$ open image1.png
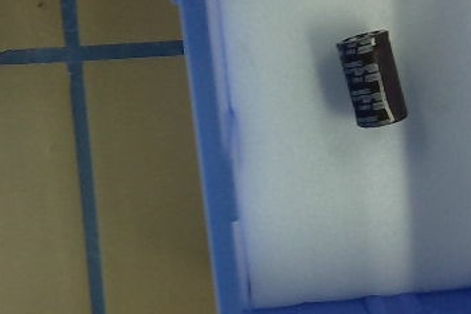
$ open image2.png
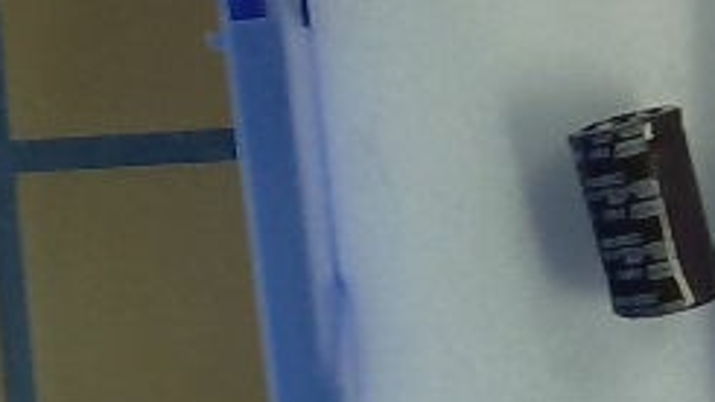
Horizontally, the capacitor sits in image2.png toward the right.
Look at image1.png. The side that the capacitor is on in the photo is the right.
